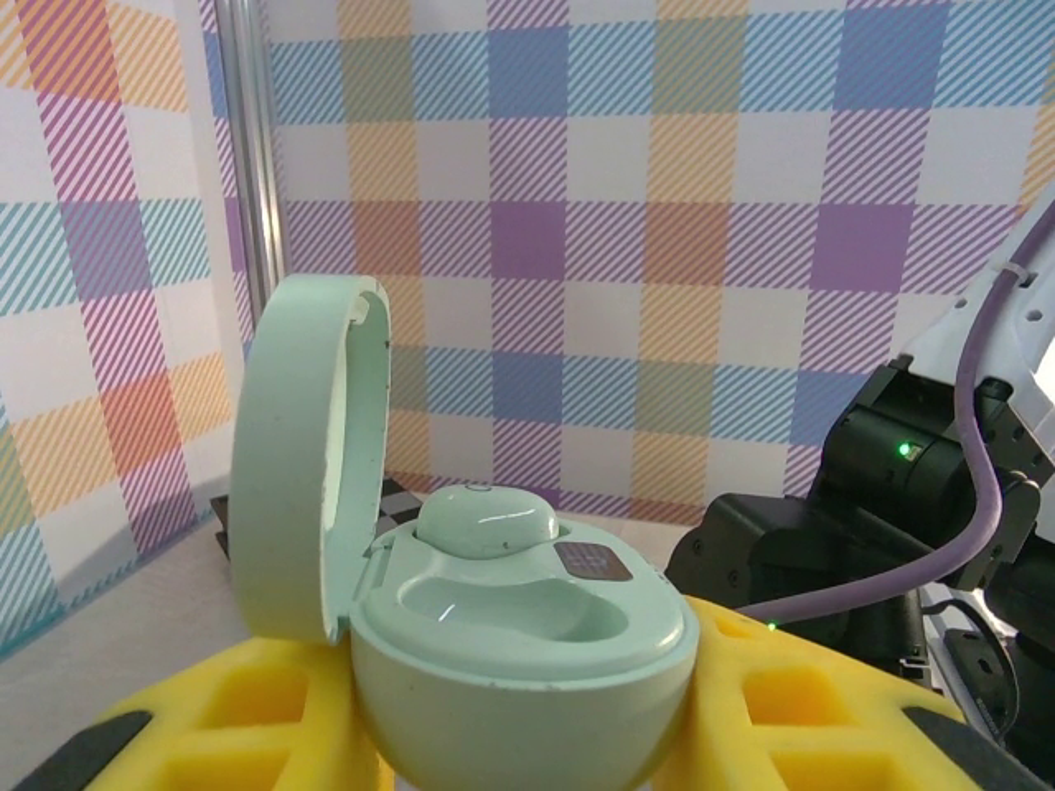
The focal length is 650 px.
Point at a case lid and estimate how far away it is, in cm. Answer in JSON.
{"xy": [314, 404], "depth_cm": 5.6}
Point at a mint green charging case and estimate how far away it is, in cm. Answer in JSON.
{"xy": [529, 666], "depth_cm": 5.6}
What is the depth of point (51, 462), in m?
0.572
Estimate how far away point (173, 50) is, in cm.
67.2
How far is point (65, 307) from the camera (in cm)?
57.5
